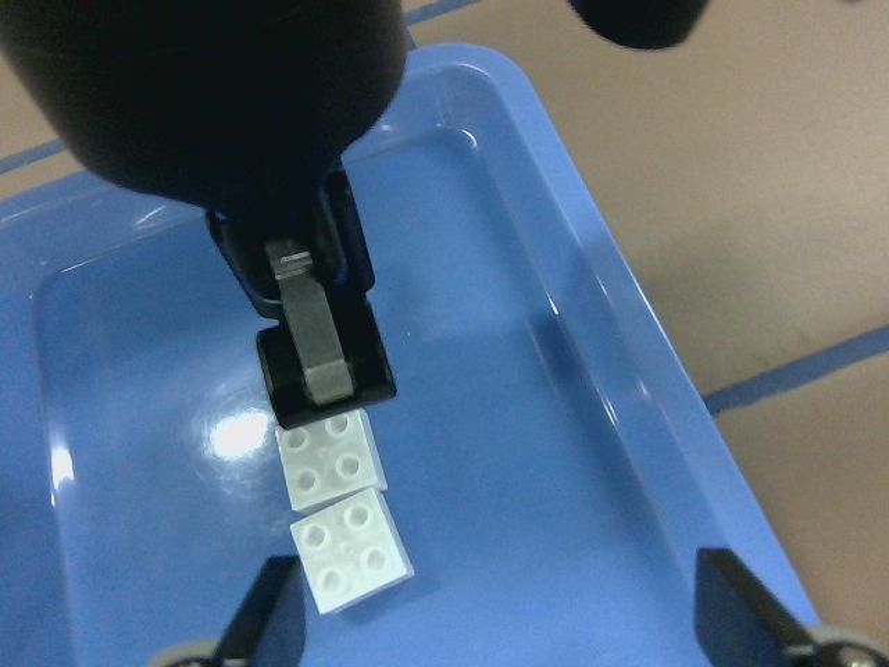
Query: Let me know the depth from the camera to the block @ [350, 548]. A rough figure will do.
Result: 22 cm
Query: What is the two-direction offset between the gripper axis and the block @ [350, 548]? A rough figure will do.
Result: 5 cm to the left and 2 cm down
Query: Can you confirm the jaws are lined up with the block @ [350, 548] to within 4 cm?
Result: no
